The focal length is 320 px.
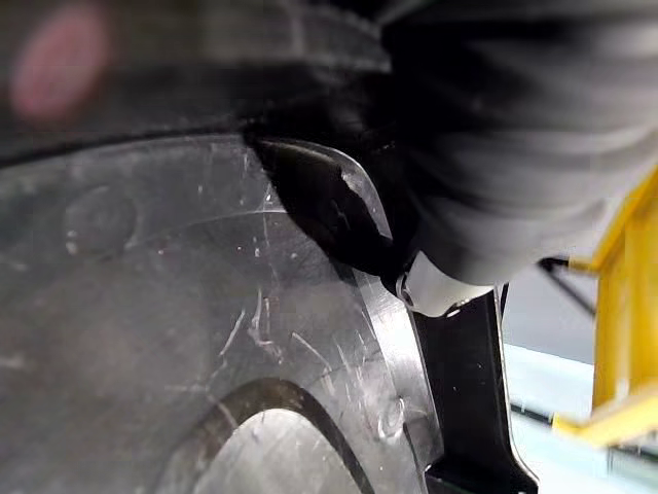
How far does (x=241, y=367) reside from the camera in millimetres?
96

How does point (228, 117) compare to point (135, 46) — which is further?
point (228, 117)

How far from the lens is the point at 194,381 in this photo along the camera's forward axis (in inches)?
3.38

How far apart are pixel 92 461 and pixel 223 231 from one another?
62 millimetres

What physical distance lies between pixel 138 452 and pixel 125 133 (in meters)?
0.073

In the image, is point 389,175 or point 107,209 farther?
point 389,175

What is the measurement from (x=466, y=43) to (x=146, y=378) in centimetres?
9.2

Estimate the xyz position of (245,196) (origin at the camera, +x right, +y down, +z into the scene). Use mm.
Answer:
(-29, -22, 102)

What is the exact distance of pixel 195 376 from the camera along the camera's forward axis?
0.283 ft

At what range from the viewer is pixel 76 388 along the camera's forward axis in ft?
0.224

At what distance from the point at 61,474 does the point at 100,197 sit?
0.059 m

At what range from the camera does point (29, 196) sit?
0.068 m

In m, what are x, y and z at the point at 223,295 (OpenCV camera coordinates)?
(-0.034, 0.009, 0.096)

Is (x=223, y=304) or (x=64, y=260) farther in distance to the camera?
(x=223, y=304)

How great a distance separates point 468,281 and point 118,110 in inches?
3.45

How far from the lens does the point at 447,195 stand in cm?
6.2

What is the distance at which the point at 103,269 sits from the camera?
0.077 metres

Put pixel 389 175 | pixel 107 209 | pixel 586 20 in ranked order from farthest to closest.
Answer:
pixel 389 175 > pixel 107 209 > pixel 586 20

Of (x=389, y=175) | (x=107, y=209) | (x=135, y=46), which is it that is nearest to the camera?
(x=135, y=46)

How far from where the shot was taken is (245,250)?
10.2cm

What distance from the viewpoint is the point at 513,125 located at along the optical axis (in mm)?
46

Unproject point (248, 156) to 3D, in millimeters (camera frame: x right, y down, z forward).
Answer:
(-27, -33, 100)

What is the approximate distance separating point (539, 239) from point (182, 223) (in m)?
0.088
